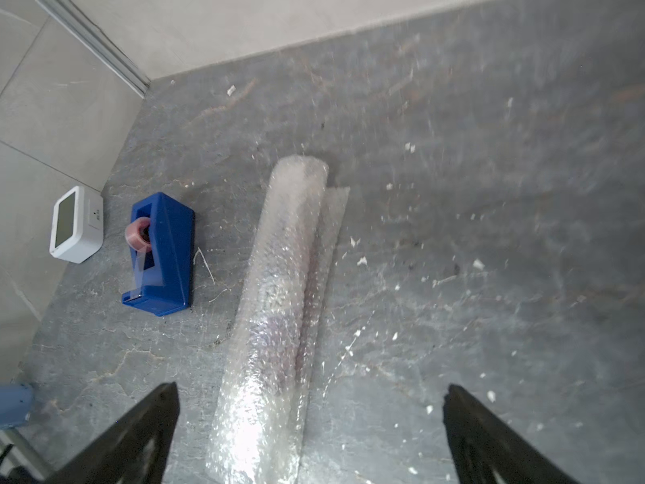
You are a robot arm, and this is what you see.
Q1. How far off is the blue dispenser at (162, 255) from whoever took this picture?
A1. about 14.2 in

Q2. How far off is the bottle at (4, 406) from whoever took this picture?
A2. about 16.0 in

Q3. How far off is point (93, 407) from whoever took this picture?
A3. about 15.1 in

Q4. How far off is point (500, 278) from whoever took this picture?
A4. about 10.1 in

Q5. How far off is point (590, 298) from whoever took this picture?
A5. about 9.0 in

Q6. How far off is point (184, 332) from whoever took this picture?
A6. about 14.5 in

